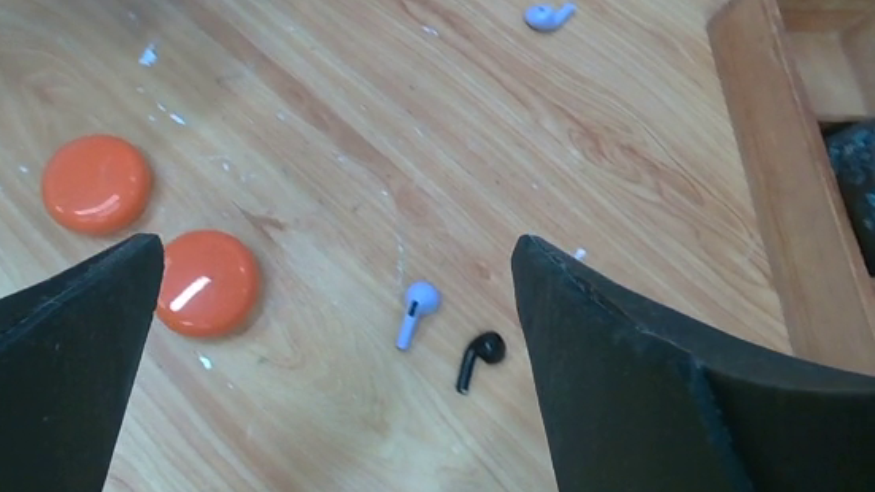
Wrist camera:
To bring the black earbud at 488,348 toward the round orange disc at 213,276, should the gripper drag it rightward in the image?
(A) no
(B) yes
A
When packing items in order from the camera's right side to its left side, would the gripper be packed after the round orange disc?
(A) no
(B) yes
A
